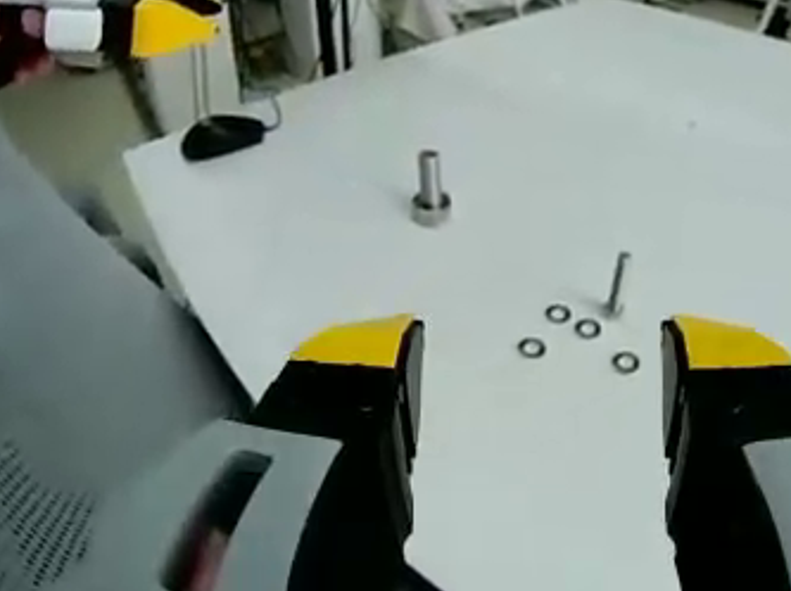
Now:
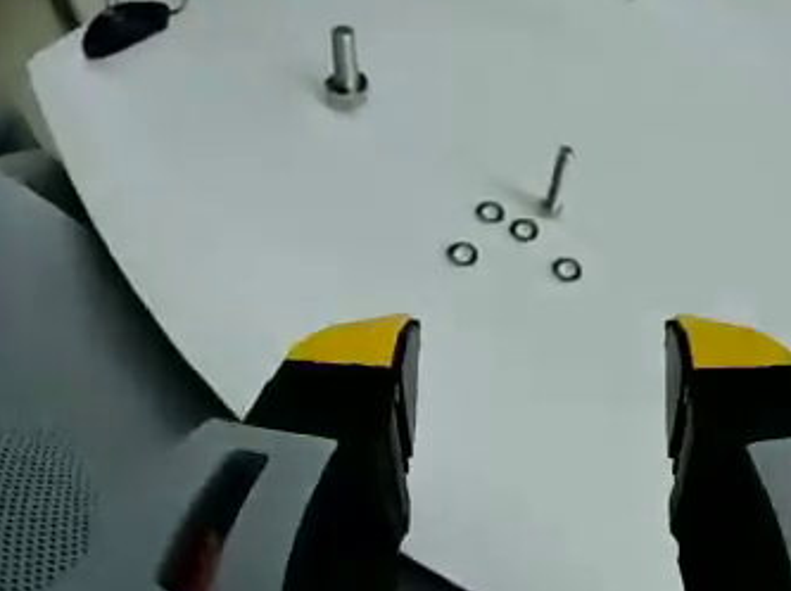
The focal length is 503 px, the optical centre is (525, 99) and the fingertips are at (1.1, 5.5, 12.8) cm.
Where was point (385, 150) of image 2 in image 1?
[467, 259]
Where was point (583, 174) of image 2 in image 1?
[642, 277]
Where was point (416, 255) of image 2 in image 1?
[490, 348]
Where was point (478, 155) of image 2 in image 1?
[549, 264]
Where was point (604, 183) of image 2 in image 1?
[662, 287]
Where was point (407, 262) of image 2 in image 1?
[482, 353]
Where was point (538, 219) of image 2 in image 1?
[600, 319]
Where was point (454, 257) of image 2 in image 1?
[524, 351]
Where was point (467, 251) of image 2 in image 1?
[536, 346]
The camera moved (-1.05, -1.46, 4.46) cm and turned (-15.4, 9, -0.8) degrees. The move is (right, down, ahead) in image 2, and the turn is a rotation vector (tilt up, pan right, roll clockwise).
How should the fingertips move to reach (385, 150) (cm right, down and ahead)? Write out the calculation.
Match in image 1: (467, 259)
Lens distortion: too large to triangulate
Estimated depth: about 35.4 cm
Right of the camera: about -10.1 cm
Down from the camera: about 3.7 cm
Offset = (right, down, depth) - fingertips = (-10.1, 3.7, 35.4) - (1.1, 5.5, 12.8) = (-11.2, -1.8, 22.6) cm
If I closed now, would that point be between the fingertips? no
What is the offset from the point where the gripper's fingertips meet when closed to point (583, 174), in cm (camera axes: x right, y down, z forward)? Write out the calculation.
Match in image 1: (642, 277)
Lens distortion: too large to triangulate
Estimated depth: about 36.4 cm
Right of the camera = (x - centre x) * depth / focal length = (583 - 525) * 36.4 / 503 = 4.2 cm
Down from the camera = (y - centre y) * depth / focal length = (174 - 99) * 36.4 / 503 = 5.4 cm
Offset = (right, down, depth) - fingertips = (4.2, 5.4, 36.4) - (1.1, 5.5, 12.8) = (3.1, -0.1, 23.6) cm
If I closed now, would that point be between the fingertips? no
